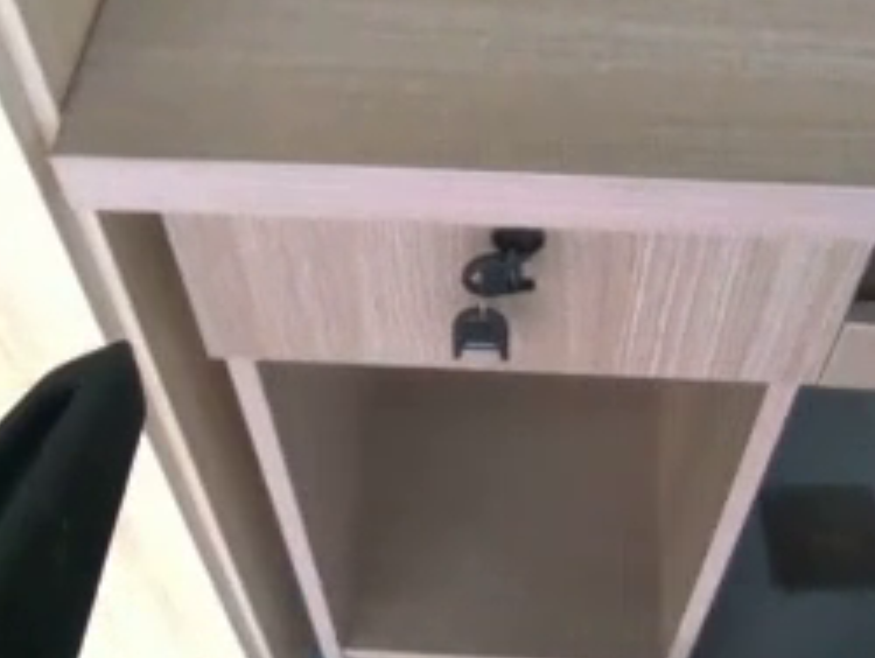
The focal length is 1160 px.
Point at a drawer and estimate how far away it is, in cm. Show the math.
Pixel: (316, 292)
Edge pixels: (187, 285), (841, 313)
Size in pixels = sqrt((841 - 187)^2 + (313 - 285)^2) = 655 px
Actual size: about 28.2 cm
Distance = focal length * actual size / size in pixels = 1160 * 28.2 / 655 = 49.9 cm
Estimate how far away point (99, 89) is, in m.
0.437
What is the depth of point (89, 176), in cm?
42.7
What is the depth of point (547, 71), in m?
0.443
